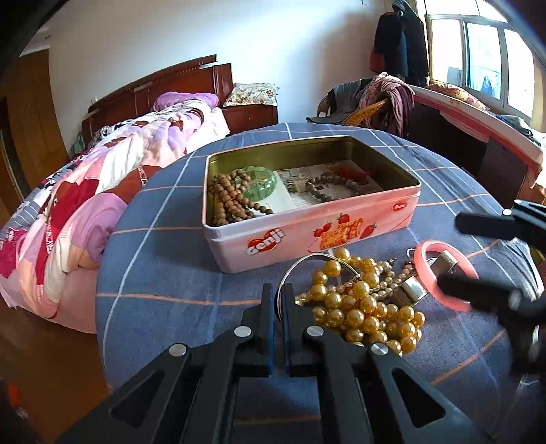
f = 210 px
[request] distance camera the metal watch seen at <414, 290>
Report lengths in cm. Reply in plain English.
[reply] The camera is separated from the metal watch seen at <414, 290> by 11.5cm.
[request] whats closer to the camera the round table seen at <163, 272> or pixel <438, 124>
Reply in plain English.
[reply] Of the round table seen at <163, 272> and pixel <438, 124>, nearest the camera position is the round table seen at <163, 272>.
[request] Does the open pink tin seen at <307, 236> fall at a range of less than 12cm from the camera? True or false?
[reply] false
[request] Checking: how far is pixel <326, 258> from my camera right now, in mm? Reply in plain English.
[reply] From where the picture was taken, pixel <326, 258> is about 164mm away.
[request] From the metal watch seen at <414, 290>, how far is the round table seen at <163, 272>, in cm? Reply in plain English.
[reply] From the metal watch seen at <414, 290> to the round table seen at <163, 272> it is 19.2cm.
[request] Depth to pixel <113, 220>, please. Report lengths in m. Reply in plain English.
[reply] In camera coordinates, pixel <113, 220> has a depth of 0.370m.
